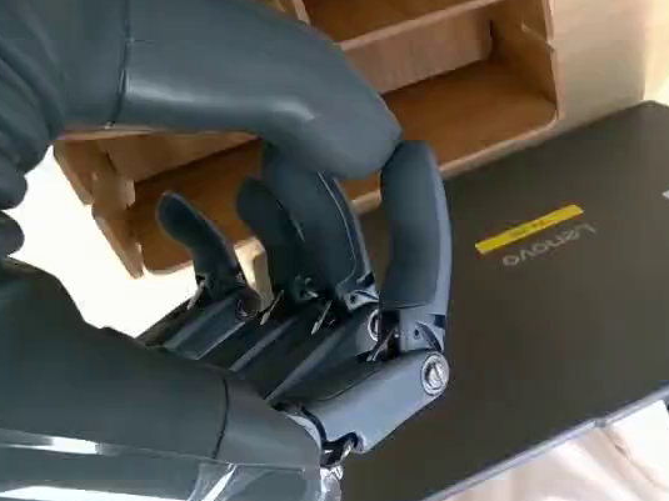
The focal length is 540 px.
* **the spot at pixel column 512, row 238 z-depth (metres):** 0.349
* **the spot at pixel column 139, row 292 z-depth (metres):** 0.429
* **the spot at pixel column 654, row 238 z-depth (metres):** 0.302
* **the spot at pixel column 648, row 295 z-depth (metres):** 0.266
